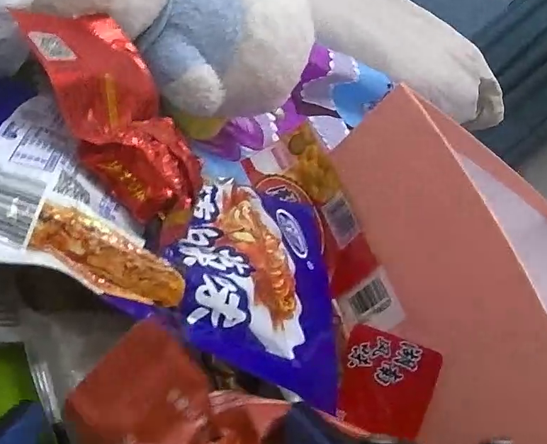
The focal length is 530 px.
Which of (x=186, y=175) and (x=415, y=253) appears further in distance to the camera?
(x=415, y=253)

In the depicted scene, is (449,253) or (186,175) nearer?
(186,175)

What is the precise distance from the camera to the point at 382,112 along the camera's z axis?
252 millimetres

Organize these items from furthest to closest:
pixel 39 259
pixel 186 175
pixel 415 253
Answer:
pixel 415 253 > pixel 186 175 > pixel 39 259

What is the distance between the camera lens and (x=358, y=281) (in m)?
0.25

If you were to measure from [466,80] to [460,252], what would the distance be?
0.84m

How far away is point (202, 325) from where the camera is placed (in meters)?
0.16

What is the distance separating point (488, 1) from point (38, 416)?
6.250 ft

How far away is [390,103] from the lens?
24.9cm

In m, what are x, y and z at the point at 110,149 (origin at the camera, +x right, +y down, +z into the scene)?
(-0.051, -0.024, 0.164)

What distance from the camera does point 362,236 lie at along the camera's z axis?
0.25m

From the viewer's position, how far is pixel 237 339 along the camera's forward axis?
165 millimetres

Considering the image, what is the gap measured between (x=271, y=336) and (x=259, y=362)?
0.039 feet

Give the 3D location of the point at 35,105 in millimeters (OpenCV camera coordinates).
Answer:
(-85, -45, 177)

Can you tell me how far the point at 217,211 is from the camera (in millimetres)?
215

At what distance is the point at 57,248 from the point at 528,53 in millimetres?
2591

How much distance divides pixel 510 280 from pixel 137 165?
0.15 meters

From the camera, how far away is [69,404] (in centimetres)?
12.4

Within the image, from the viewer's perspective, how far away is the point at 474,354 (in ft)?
0.66

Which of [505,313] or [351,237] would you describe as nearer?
[505,313]

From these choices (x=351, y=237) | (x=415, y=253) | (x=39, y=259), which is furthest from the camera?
(x=351, y=237)

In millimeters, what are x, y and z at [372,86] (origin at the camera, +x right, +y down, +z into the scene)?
(99, -132, 502)
